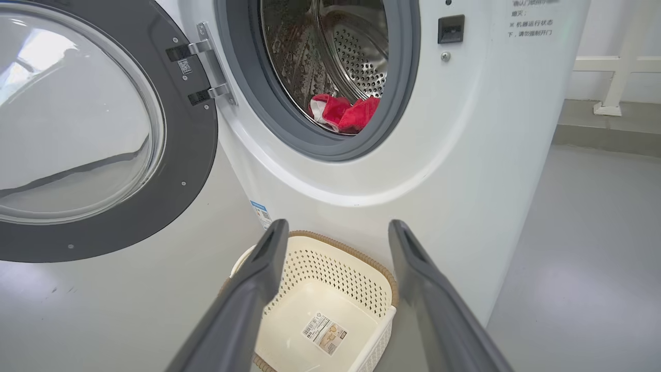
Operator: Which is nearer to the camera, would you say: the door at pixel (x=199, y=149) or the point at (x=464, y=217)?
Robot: the point at (x=464, y=217)
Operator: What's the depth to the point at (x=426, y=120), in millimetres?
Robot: 286 mm
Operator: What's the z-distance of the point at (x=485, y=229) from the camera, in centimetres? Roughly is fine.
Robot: 30 cm
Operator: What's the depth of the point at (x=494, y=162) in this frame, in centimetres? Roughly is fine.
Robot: 25 cm
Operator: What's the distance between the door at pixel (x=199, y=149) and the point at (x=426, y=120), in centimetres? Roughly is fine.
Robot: 40 cm
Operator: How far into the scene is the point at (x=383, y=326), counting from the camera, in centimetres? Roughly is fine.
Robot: 33 cm
